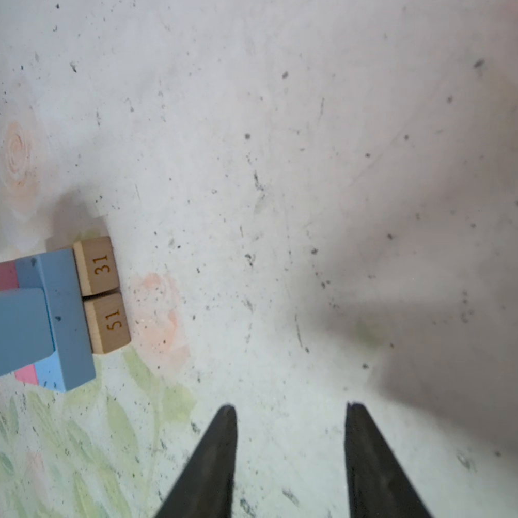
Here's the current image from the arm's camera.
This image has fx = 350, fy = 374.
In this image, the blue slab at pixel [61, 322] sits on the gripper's left.
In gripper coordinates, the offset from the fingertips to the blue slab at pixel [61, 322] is 102 mm left, 20 mm down and 63 mm forward.
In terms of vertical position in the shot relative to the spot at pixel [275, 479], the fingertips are further up.
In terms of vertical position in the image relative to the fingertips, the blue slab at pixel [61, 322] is further up.
